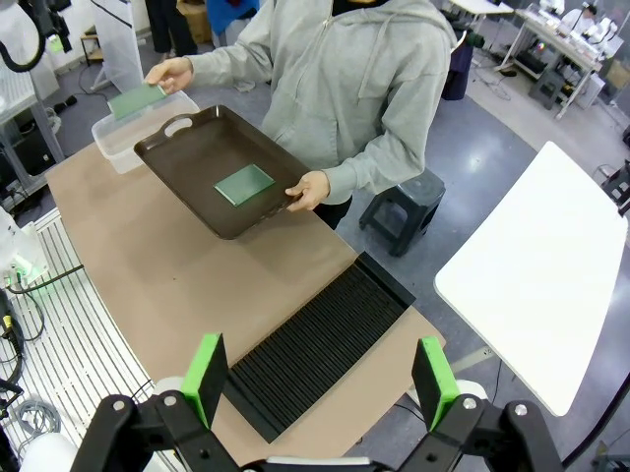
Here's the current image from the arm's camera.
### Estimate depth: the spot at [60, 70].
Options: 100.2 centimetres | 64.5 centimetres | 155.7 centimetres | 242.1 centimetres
242.1 centimetres

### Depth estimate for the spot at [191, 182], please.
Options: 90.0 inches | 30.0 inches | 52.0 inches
30.0 inches

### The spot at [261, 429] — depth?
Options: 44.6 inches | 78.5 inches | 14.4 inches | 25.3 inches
25.3 inches

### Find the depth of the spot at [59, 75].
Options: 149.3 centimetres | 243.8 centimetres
243.8 centimetres

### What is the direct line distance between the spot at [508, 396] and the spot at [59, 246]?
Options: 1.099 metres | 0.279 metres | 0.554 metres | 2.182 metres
2.182 metres

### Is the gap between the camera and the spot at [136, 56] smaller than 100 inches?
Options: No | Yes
Yes

